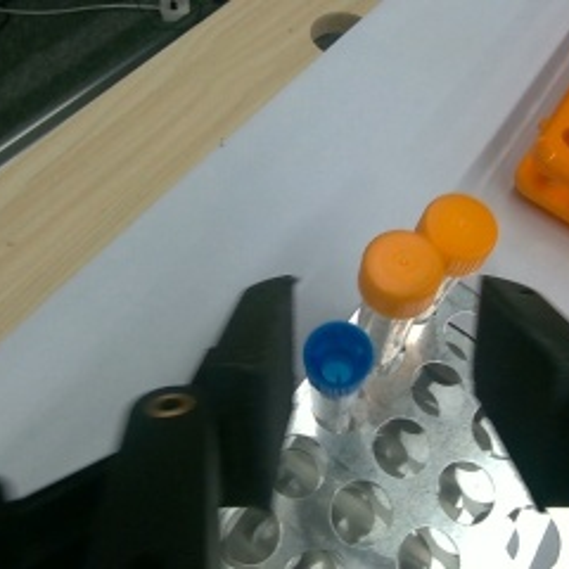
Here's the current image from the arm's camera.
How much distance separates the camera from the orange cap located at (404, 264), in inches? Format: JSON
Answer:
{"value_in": 5.0}
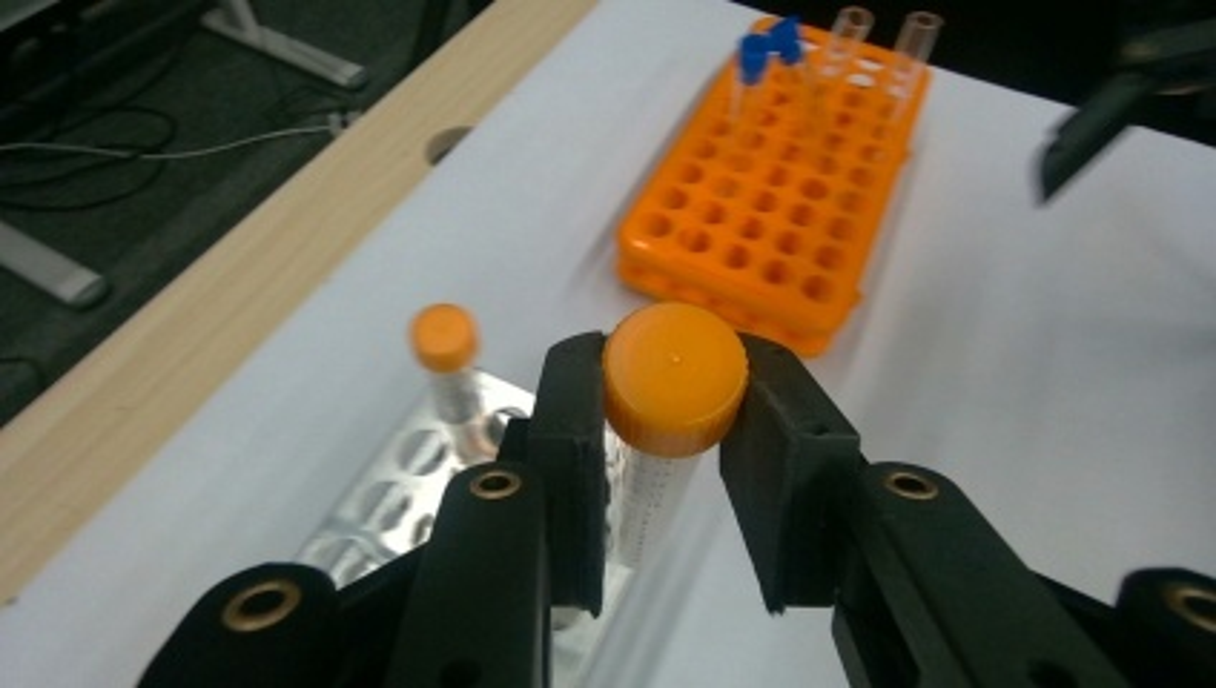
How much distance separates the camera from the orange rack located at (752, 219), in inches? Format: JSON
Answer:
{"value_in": 13.1}
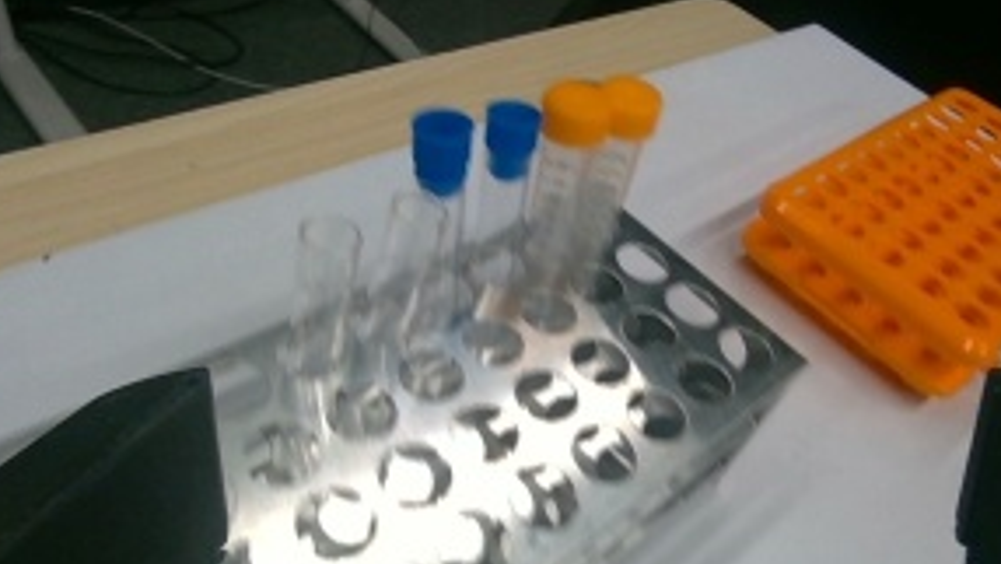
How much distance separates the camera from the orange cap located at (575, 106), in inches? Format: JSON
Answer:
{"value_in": 8.6}
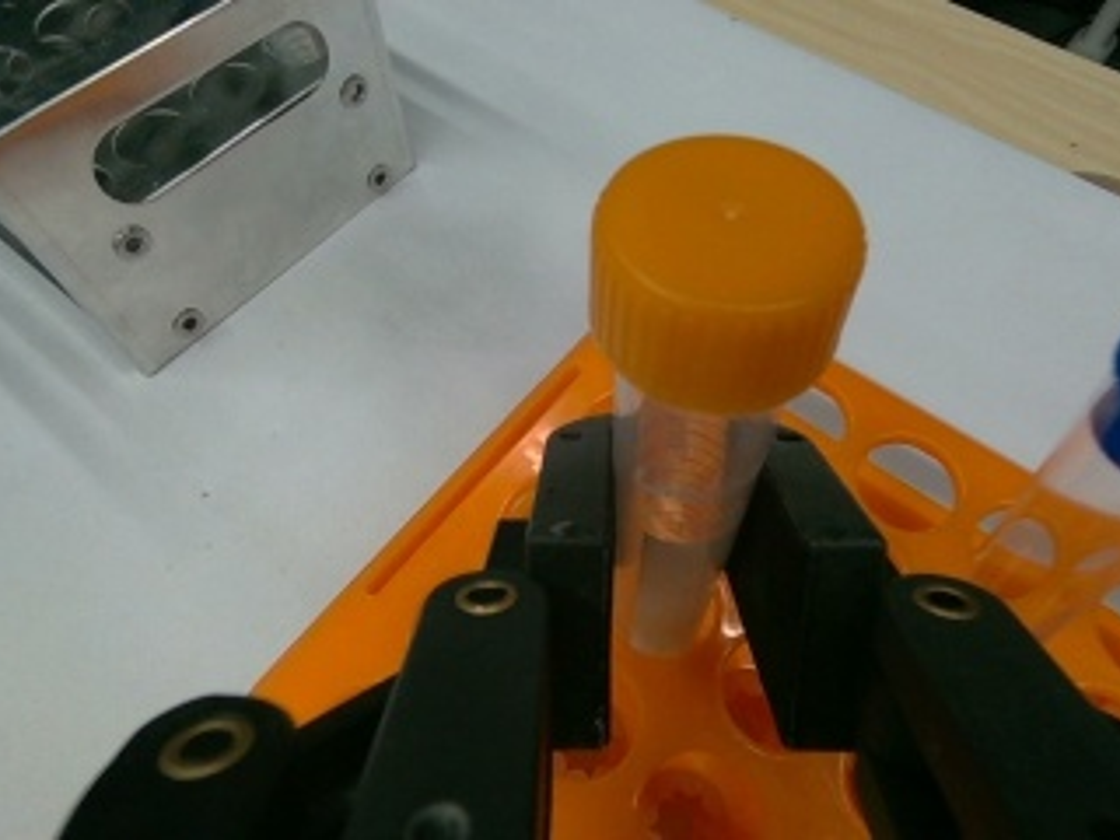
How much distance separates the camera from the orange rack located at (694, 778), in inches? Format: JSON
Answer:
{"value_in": 4.5}
